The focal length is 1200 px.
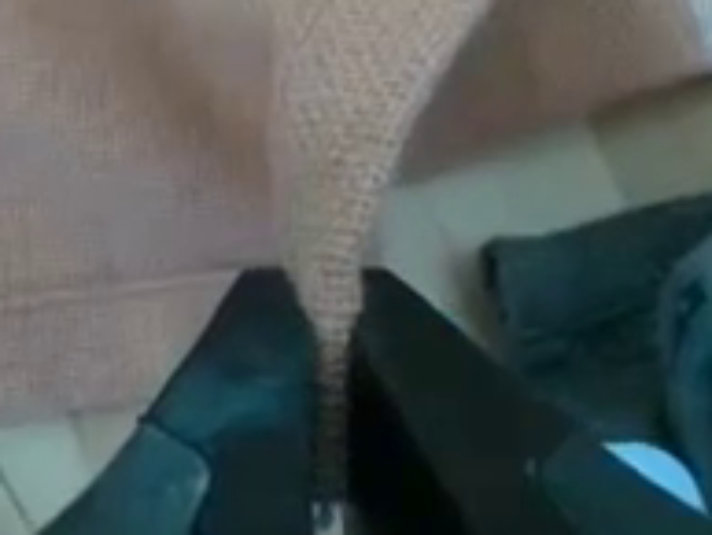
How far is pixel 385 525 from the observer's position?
8.7 centimetres

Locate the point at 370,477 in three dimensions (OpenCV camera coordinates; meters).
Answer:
(0.001, 0.015, 0.089)

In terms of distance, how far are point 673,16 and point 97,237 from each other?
0.092 meters

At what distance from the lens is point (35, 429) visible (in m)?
0.162

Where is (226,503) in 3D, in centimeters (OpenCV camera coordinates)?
(-0.7, 1.2, 6.4)

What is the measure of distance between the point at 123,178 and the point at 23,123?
16mm

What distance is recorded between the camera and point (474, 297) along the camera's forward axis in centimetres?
17.3

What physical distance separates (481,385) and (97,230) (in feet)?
0.307

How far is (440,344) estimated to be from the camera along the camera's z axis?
87 mm

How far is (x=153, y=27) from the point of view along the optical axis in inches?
6.29

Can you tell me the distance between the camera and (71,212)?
0.531 ft

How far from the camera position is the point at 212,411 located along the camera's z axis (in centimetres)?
7.4

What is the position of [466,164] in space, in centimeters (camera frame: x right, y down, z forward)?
(1.6, -1.5, 17.7)

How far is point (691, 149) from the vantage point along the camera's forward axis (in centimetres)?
18.7

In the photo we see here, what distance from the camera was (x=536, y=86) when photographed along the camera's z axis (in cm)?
17.8
